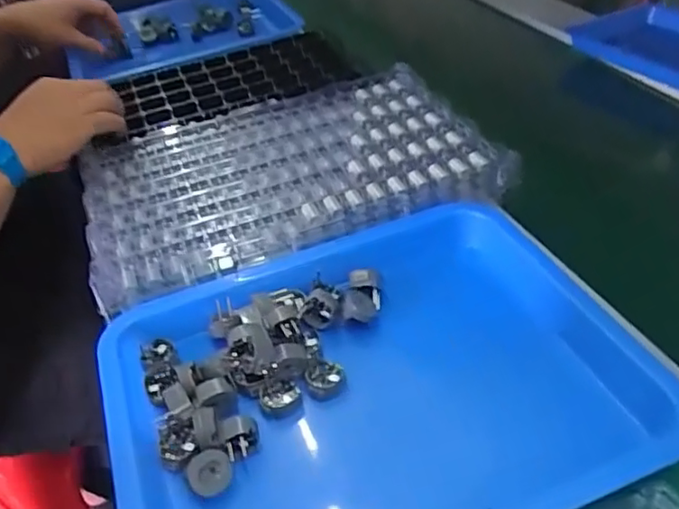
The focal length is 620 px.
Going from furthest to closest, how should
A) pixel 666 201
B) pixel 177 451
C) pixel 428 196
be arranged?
1. pixel 666 201
2. pixel 428 196
3. pixel 177 451

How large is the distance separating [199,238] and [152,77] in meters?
0.391

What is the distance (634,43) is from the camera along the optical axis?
33.89 inches

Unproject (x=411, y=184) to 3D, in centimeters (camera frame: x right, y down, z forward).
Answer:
(6.2, -6.1, 54.0)

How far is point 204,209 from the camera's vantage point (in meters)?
0.556

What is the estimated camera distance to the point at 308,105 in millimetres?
680

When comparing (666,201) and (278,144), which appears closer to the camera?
(278,144)

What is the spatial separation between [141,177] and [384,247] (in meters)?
0.264

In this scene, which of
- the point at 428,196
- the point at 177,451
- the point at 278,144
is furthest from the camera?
the point at 278,144

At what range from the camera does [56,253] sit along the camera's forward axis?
0.632 m

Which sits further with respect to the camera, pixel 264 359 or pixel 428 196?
pixel 428 196

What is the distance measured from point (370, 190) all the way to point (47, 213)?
327mm

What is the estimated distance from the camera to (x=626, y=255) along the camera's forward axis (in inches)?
42.27

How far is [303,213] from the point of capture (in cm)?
53.5

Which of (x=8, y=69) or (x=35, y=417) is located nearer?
(x=35, y=417)

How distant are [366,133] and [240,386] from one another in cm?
30.3

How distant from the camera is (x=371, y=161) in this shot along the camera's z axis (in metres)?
0.574

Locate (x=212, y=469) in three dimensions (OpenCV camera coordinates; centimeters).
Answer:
(-7.7, 13.0, 37.2)

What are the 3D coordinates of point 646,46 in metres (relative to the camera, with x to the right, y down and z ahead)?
(0.419, -0.283, 0.859)

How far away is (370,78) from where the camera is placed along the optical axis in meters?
0.704

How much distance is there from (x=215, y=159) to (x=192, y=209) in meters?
0.076

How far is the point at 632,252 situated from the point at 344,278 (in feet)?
2.452

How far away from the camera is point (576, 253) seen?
1093 mm
